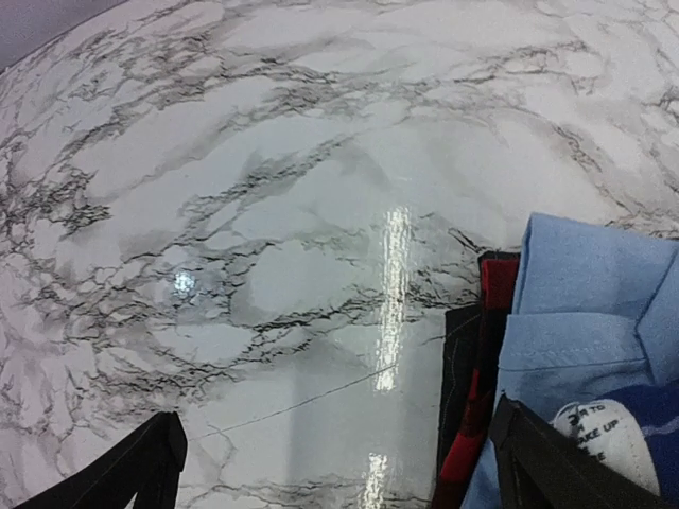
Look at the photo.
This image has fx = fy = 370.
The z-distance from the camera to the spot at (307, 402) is 7.6 in.
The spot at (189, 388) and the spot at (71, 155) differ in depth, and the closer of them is the spot at (189, 388).
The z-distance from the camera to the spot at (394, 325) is 7.6 in.
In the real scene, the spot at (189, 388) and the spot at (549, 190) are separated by 9.9 in, point to point.
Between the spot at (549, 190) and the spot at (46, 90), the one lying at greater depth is the spot at (46, 90).
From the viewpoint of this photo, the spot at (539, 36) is 8.5 in away.
